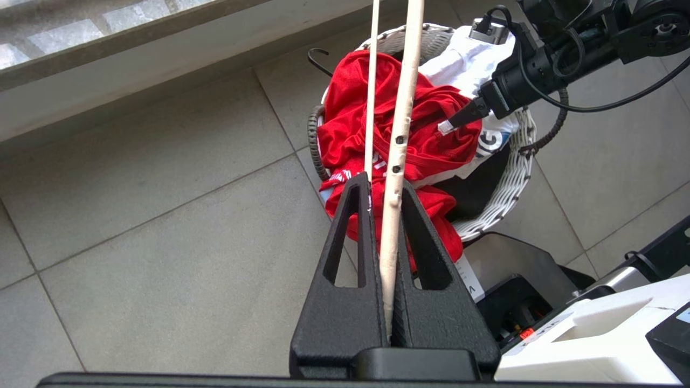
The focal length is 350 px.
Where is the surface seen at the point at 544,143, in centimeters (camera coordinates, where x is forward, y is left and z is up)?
(58.3, -33.1, 8.7)

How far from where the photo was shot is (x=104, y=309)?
2.454 ft

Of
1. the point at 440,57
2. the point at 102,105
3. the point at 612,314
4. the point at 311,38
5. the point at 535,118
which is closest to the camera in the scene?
the point at 612,314

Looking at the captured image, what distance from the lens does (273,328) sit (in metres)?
0.813

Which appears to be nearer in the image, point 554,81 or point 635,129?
point 554,81

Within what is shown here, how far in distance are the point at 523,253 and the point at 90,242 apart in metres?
0.890

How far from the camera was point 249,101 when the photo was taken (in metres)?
0.858

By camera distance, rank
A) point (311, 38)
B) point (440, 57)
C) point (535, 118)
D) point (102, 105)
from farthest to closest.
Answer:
point (535, 118) → point (311, 38) → point (102, 105) → point (440, 57)

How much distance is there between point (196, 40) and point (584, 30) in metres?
0.621

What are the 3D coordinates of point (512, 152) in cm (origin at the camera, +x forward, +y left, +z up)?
(62.6, -29.8, 7.6)

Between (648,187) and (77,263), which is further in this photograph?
(648,187)

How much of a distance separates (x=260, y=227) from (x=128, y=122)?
375 mm

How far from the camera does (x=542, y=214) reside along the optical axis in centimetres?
99.1

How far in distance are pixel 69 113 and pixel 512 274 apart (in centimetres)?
91.4

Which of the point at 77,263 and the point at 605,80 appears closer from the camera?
the point at 77,263

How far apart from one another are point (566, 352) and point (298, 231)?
622mm

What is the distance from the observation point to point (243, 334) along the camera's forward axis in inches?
31.45

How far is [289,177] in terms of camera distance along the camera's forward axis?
2.824 ft

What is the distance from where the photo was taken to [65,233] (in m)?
0.749

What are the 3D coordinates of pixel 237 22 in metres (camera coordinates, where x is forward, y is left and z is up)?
(0.684, 0.204, 0.333)

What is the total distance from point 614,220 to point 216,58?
1.170 metres

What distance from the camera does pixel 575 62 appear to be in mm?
397

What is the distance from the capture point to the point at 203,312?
78.7cm
